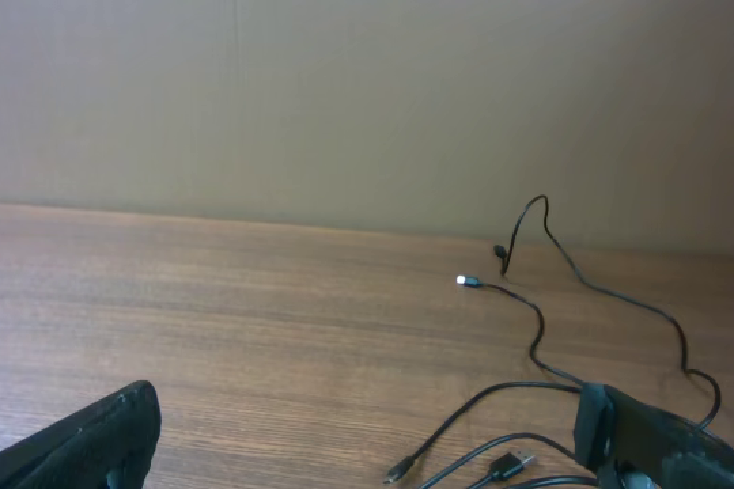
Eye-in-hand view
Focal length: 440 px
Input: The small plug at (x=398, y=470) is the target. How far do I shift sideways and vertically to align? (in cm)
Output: Approximately 1.5 cm right and 17.9 cm down.
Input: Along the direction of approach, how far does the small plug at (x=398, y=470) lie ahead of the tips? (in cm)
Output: Looks like 12.4 cm.
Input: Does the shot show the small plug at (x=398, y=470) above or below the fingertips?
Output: The small plug at (x=398, y=470) appears below the fingertips in the shot.
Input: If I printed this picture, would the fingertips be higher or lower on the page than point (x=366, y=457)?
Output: In the picture, the fingertips appear higher than point (x=366, y=457).
